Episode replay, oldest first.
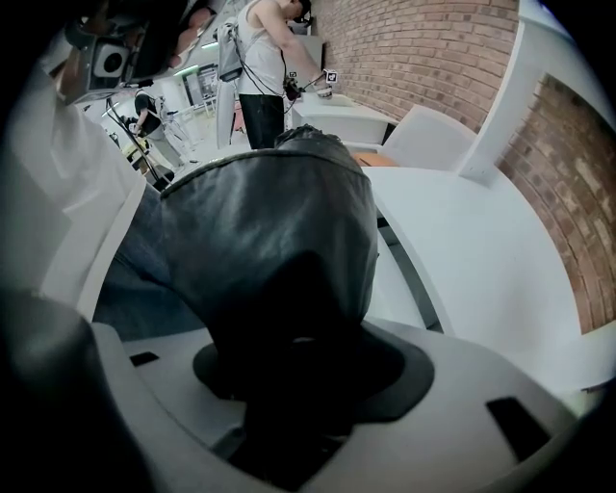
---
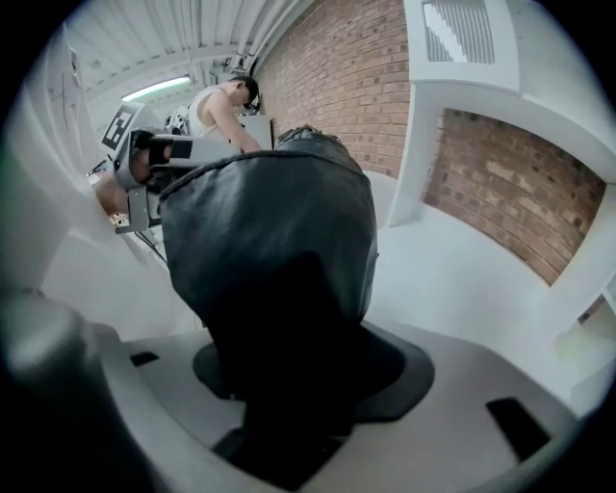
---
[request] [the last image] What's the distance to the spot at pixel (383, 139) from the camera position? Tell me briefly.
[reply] It's 651 millimeters away.
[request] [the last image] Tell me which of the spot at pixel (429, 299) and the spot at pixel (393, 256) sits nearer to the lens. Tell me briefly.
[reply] Pretty sure it's the spot at pixel (429, 299).
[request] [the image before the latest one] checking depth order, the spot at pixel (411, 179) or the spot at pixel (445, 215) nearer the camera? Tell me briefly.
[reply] Closer: the spot at pixel (445, 215)
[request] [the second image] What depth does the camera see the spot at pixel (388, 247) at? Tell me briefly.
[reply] It's about 431 millimeters away.
